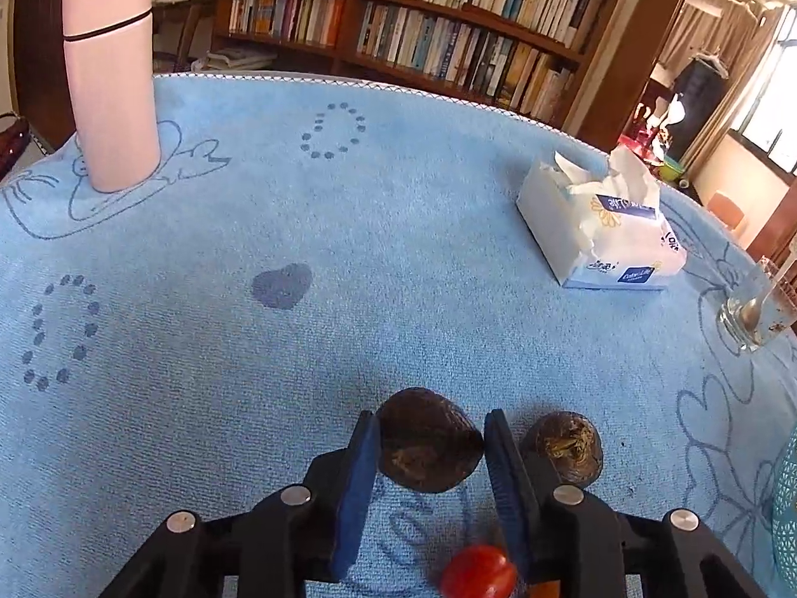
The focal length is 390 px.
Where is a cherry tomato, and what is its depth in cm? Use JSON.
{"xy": [479, 580], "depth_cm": 11.5}
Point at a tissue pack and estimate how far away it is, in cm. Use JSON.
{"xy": [599, 238], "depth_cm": 23.7}
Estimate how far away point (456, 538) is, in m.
0.143
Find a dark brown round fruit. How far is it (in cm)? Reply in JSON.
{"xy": [433, 445], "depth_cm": 11.8}
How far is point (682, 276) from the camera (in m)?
0.331
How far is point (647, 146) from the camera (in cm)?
249.8
